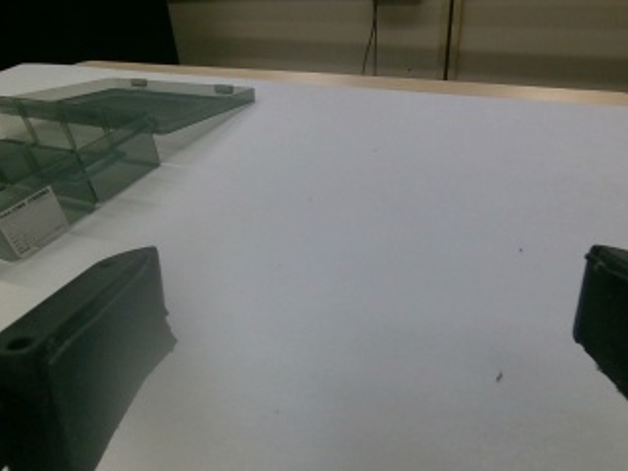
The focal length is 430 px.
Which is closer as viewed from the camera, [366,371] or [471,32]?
[366,371]

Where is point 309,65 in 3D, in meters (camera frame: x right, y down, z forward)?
(-0.017, -0.622, 1.560)

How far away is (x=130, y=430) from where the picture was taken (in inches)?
6.25

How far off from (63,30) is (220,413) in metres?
1.184

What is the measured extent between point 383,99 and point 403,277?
0.791 feet

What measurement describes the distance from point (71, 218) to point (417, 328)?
8.69 inches

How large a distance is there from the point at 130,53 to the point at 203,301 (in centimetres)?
127.6

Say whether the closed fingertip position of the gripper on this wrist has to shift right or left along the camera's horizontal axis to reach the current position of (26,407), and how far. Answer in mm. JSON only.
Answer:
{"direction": "left", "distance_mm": 51}

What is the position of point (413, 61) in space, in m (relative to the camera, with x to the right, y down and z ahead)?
(0.328, -0.574, 1.395)

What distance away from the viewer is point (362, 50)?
144.7 centimetres

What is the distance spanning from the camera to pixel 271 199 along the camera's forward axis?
0.907 feet

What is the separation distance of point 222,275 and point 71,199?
0.389 feet

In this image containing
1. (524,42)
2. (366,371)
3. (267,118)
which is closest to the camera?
(366,371)

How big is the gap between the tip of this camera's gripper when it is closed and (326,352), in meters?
0.078

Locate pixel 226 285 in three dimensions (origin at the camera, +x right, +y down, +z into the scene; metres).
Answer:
(-0.044, 0.025, 0.216)

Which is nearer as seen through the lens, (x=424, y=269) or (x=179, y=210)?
(x=424, y=269)

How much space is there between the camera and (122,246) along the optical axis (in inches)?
9.88

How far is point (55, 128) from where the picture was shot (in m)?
0.368

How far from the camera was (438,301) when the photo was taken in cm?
19.4

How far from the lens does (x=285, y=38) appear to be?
1541mm

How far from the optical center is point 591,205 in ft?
0.795

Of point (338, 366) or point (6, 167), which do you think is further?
point (6, 167)

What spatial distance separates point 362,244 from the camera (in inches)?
9.14

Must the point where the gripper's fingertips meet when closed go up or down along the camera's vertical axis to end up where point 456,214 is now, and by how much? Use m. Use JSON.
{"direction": "up", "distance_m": 0.021}

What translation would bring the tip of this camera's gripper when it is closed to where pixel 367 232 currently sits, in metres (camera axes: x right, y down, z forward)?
(0.018, -0.010, 0.128)

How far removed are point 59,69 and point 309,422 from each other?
0.637m

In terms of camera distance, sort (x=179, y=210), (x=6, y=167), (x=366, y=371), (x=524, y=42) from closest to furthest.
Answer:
(x=366, y=371), (x=179, y=210), (x=6, y=167), (x=524, y=42)
